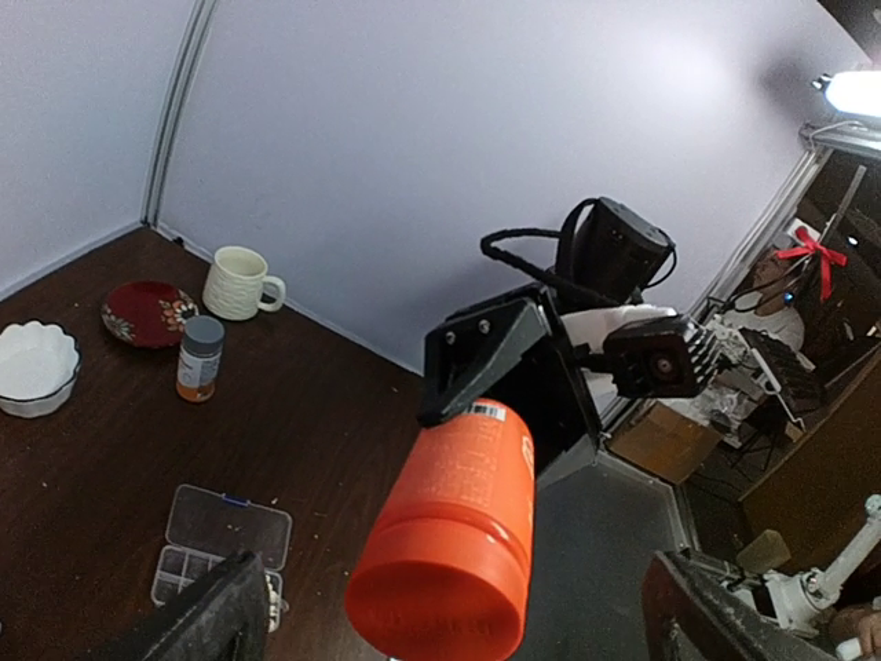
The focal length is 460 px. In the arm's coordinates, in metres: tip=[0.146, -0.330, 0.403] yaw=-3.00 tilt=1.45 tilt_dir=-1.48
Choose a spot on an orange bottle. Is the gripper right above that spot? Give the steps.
Orange bottle: pixel (438, 585)
Going straight down, the gripper lands at: (410, 627)
Error right in the image ≈ 0.001 m
Error up in the image ≈ 0.007 m
Image right, in the arm's axes = (cos(yaw), sin(yaw)) = (cos(-3.00), sin(-3.00)) = (-0.990, -0.141)
Image up, in the arm's axes = (-sin(yaw), cos(yaw)) = (0.141, -0.990)
Move = error right × image right + error up × image up = 0.001 × (-0.990, -0.141) + 0.007 × (0.141, -0.990) = (0.000, -0.007) m
Target = tip + move = (0.146, -0.330) + (0.000, -0.007) = (0.146, -0.337) m
Distance to move = √(0.000² + (-0.007)²) = 0.007 m
Lined up (within 0.02 m)? 0.007 < 0.02, so yes
